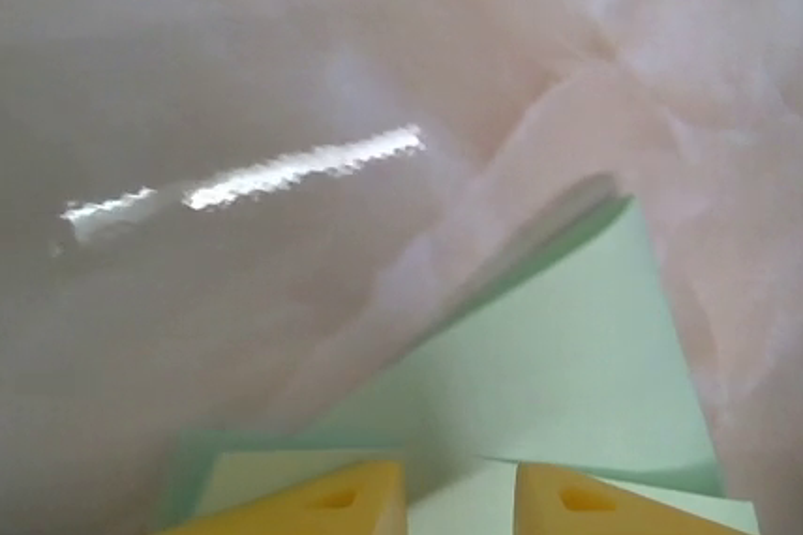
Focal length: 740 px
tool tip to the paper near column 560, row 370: 3 centimetres
